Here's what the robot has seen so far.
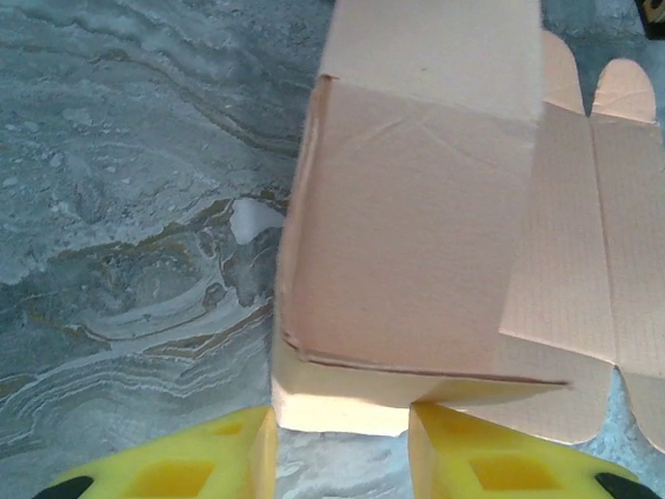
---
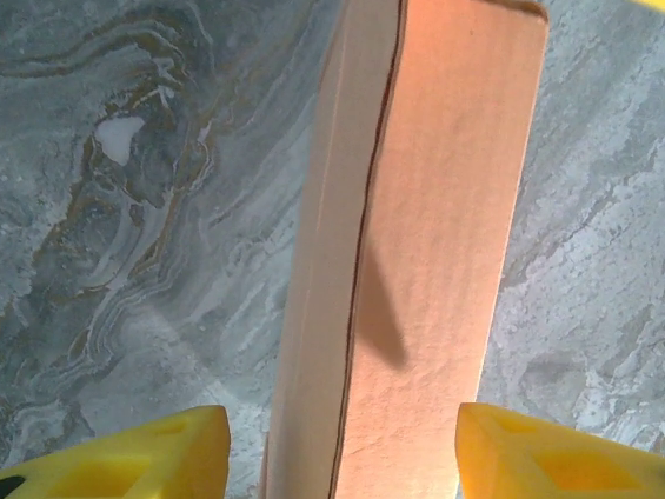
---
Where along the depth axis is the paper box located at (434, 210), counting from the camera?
9.4 cm
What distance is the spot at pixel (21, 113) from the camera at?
19.7 cm
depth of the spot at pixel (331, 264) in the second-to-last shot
7.7 cm
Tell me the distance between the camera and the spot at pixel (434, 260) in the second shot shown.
9.5 cm
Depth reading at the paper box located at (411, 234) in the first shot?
7.8 cm
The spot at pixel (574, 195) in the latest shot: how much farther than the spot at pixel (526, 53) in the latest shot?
10.2 cm
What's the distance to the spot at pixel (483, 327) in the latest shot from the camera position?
9.9 cm
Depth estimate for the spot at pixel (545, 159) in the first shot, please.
23.3 cm
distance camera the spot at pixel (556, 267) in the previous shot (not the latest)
20.4 cm
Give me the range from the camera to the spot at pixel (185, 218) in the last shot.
20.0 cm
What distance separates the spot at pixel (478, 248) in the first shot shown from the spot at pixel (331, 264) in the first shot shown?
2.5 cm
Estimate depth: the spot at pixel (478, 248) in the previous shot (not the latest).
7.9 cm
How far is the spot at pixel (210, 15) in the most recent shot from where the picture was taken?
19.2 cm
